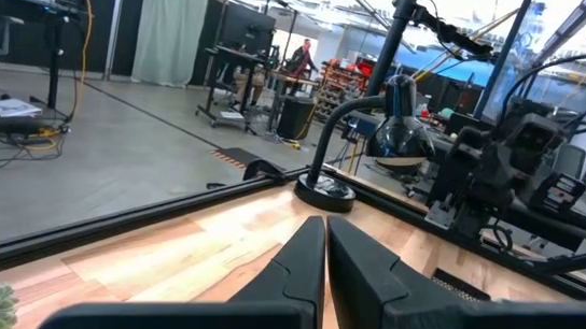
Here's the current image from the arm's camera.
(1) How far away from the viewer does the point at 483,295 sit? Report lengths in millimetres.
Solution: 509
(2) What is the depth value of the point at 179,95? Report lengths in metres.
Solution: 4.989
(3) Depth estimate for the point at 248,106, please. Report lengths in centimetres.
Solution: 475.2
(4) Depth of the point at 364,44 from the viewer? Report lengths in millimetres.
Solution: 4725
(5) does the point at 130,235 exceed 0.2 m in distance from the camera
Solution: Yes.
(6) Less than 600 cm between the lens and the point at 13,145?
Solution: Yes.
